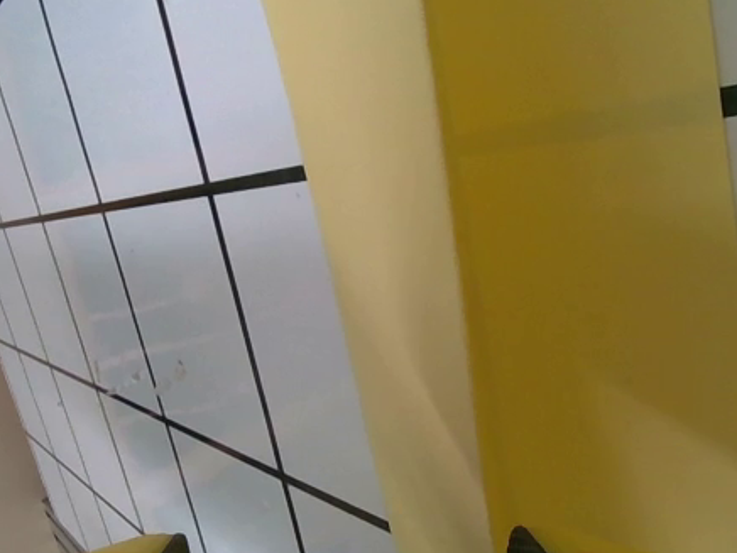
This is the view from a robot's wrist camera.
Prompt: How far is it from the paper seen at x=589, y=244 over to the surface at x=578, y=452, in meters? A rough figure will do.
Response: About 0.04m apart.

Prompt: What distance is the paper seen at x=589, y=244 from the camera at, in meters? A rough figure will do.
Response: About 0.11m from the camera.

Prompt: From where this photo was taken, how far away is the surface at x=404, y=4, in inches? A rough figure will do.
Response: Roughly 5in.

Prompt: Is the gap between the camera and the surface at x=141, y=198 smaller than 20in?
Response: Yes.

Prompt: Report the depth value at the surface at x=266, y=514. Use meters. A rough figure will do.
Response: It's 0.25m away.

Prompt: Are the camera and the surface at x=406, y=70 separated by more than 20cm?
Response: No.

